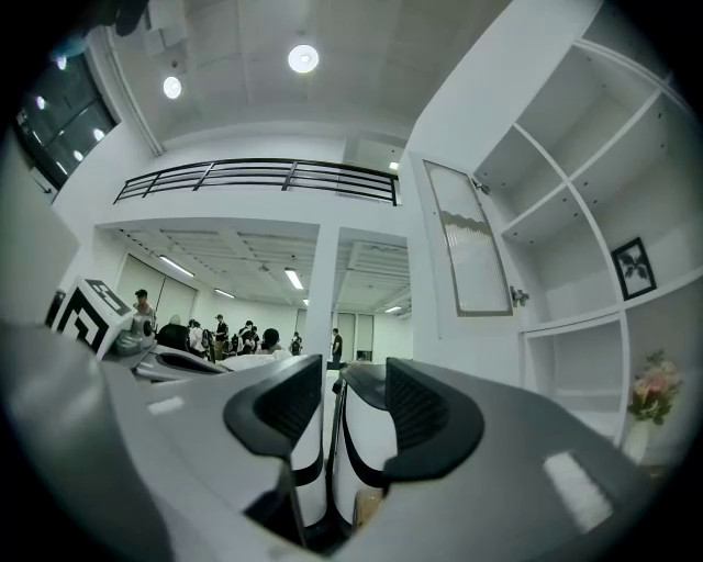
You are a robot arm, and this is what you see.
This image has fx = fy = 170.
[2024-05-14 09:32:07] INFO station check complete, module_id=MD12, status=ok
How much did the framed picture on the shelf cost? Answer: Can't tell from a photo.
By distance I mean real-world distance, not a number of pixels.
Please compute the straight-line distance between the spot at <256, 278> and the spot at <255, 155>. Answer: roughly 265 cm
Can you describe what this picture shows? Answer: A wide fisheye view past a gripper's dark-tipped fingers shows a bright white room with a railed upper level, a group of people in the background, and white shelves on the right.
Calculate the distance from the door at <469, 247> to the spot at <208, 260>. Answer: roughly 441 cm
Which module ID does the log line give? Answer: The module ID is MD12.
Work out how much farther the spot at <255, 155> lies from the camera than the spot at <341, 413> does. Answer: roughly 161 cm
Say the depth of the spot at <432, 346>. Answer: roughly 111 cm
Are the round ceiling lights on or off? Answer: The round ceiling lights are on.
